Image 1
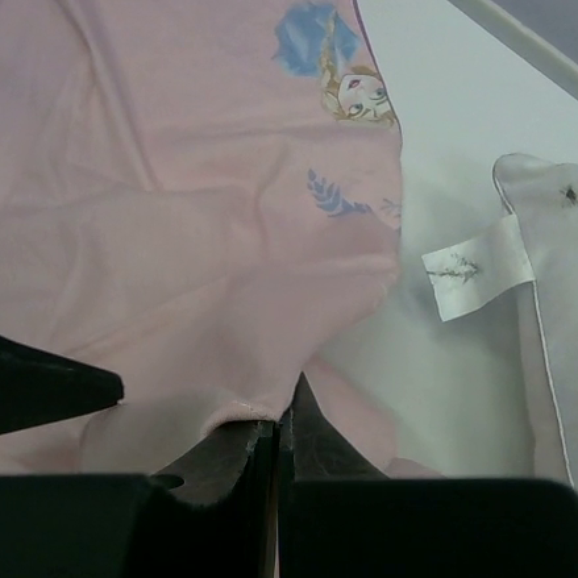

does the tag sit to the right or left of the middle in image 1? right
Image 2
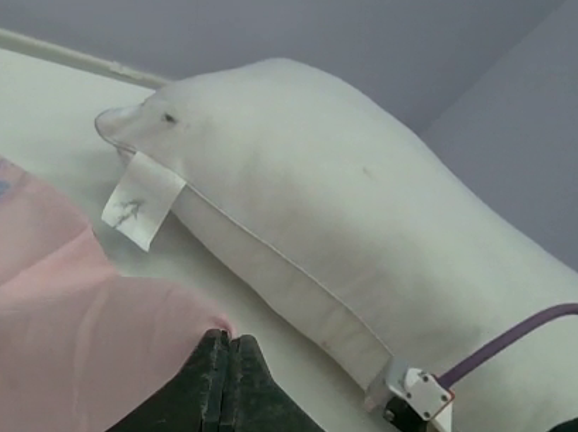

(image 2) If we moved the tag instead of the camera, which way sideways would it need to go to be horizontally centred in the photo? right
